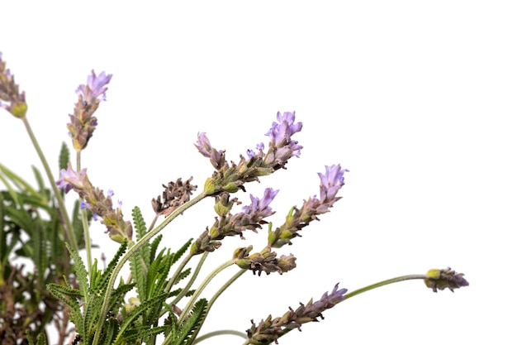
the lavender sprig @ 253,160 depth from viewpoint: 413mm
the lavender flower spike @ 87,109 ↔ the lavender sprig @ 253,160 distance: 108mm
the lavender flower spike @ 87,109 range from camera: 489mm
